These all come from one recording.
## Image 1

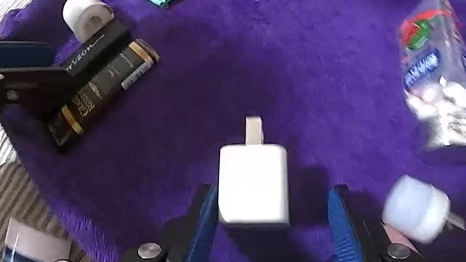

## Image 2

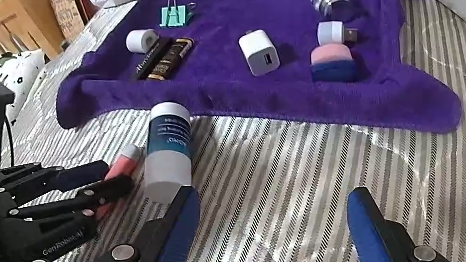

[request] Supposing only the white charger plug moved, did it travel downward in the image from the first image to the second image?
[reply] no
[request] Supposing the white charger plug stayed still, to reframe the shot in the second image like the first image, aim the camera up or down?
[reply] up
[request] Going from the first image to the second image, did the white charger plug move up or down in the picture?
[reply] up
